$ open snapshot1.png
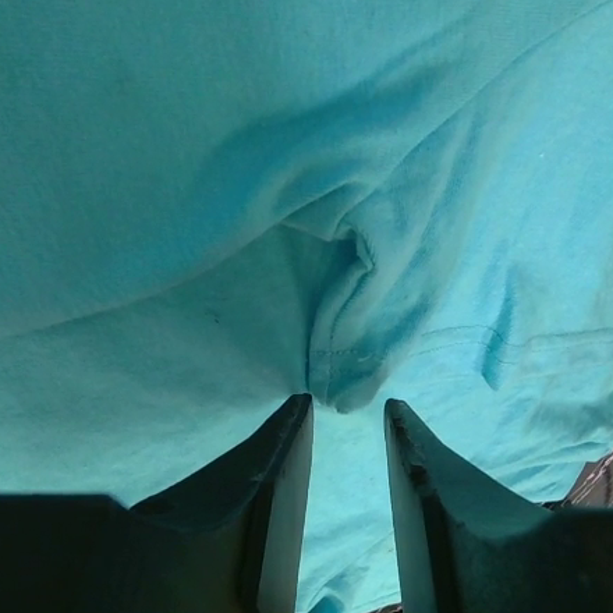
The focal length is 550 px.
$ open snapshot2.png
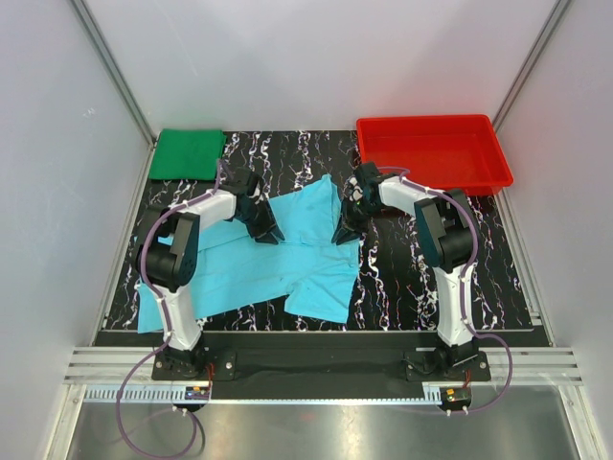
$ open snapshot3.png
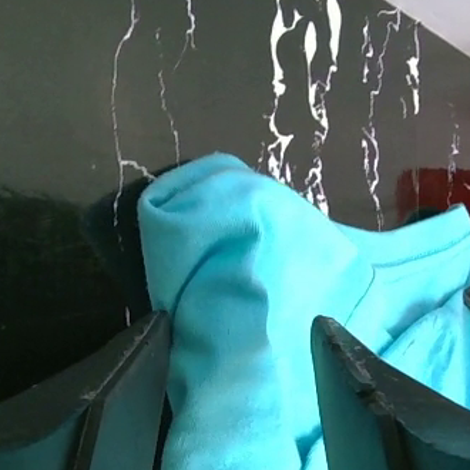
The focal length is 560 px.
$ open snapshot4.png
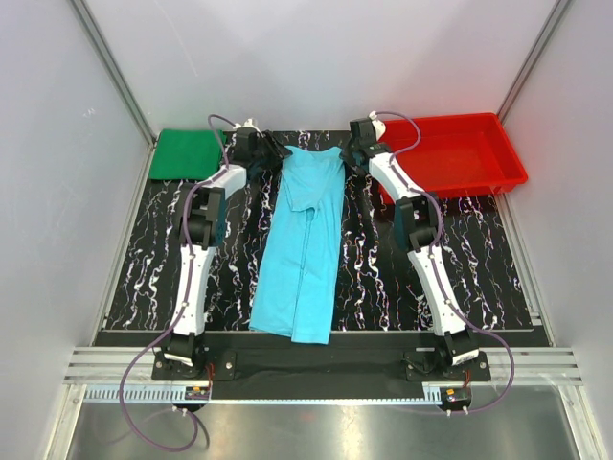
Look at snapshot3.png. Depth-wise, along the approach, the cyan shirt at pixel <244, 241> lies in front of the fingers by 1.9 cm.
